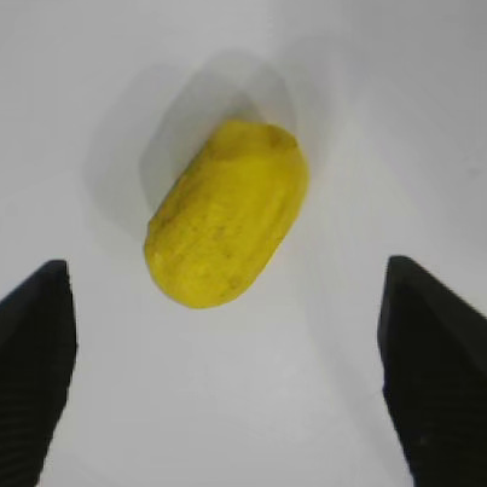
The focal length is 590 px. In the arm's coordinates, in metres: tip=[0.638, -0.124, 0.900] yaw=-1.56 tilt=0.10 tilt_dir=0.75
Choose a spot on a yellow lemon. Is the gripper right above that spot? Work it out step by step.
Yellow lemon: pixel (225, 215)
Where the gripper would land: (235, 174)
Error right in the image: about -0.003 m
Error up in the image: about -0.013 m
Image right, in the arm's axes = (cos(yaw), sin(yaw)) = (cos(-1.56), sin(-1.56)) = (0.011, -1.000)
Image up, in the arm's axes = (-sin(yaw), cos(yaw)) = (1.000, 0.011)
Move = error right * image right + error up * image up = -0.003 * (0.011, -1.000) + (-0.013) * (1.000, 0.011) = (-0.013, 0.003) m
Goal = tip + move = (0.638, -0.124) + (-0.013, 0.003) = (0.625, -0.121) m
Length of the move = sqrt((-0.013)^2 + 0.003^2) = 0.013 m
Lined up (within 0.02 m)? 0.013 < 0.02, so yes
